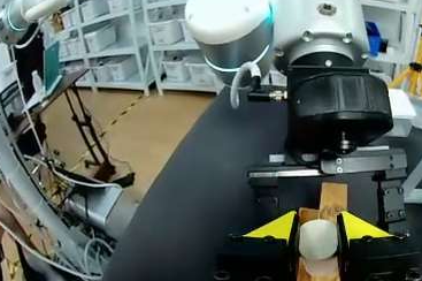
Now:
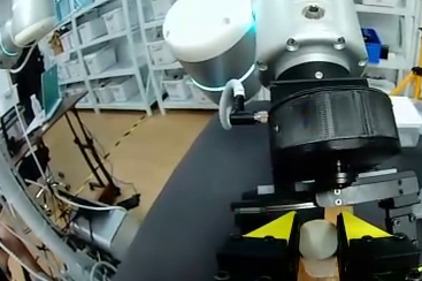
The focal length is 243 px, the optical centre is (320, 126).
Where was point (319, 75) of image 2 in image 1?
[328, 63]
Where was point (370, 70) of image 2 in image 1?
[370, 63]
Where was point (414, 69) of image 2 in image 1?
[411, 65]
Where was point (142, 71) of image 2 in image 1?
[141, 51]
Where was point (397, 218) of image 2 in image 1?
[387, 189]
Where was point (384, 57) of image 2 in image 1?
[383, 50]
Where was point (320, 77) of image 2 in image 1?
[329, 65]
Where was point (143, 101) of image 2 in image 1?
[141, 81]
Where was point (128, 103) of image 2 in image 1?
[126, 82]
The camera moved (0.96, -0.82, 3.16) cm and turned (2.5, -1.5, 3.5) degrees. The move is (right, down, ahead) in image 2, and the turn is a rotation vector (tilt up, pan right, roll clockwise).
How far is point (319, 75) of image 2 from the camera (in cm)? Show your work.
Same point in image 1: (328, 63)
Lens distortion: small
With the camera's turn undone = (328, 63) rotated by (-2.5, 1.5, -3.5) degrees = (331, 74)
Disparity in x = 331 − 319 = 12 px
Pixels from centre = 331 − 320 = 11 px
Depth = (focal length × move right − pixels from centre × move ahead) / disparity = (243 × 0.96 − 11 × 3.16) / 12 = (233.28 − 34.76) / 12 = 198.52 / 12 = 16.5 cm
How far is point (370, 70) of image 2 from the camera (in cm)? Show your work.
Same point in image 1: (370, 63)
Lens distortion: small
With the camera's turn undone = (370, 63) rotated by (-2.5, 1.5, -3.5) degrees = (372, 71)
Disparity in x = 372 − 370 = 2 px, too small to triangulate
Depth ≈ 221.3 cm
